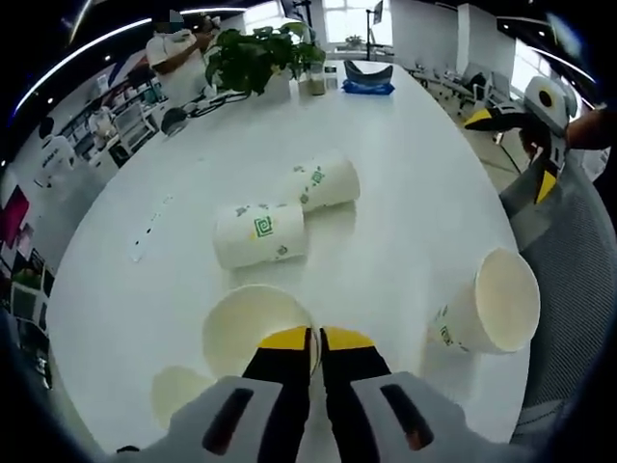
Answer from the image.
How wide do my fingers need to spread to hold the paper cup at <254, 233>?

5.4 centimeters

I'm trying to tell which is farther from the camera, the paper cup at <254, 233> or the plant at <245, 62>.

the plant

